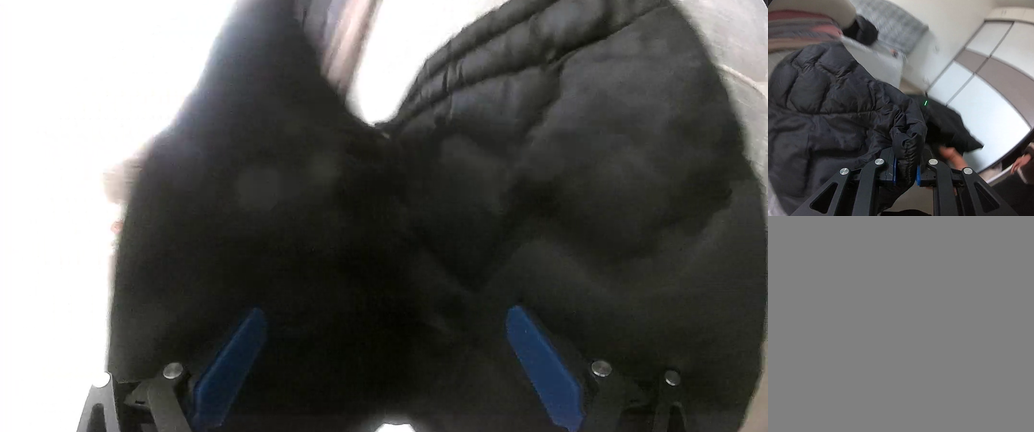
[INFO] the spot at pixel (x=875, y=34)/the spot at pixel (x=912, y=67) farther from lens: spot at pixel (x=912, y=67)
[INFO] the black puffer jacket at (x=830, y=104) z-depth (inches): 6
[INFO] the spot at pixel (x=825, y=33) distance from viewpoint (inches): 20
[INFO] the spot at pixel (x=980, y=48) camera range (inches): 45
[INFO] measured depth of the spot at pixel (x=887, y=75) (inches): 31
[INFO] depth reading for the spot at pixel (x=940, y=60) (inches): 71
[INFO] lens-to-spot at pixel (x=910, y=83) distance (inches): 82
